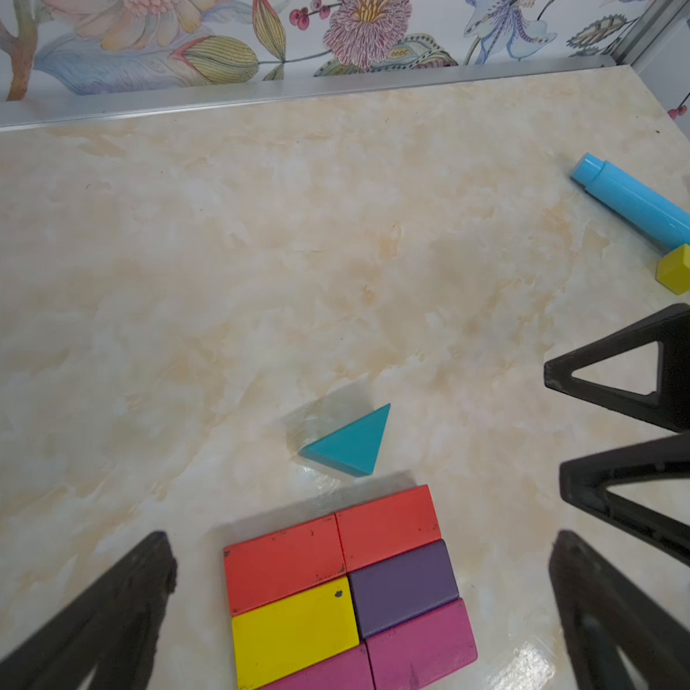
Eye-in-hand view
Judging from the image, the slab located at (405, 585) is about 59 millimetres long.
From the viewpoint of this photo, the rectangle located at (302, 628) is 194 millimetres away.
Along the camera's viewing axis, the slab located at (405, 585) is 215 millimetres out.
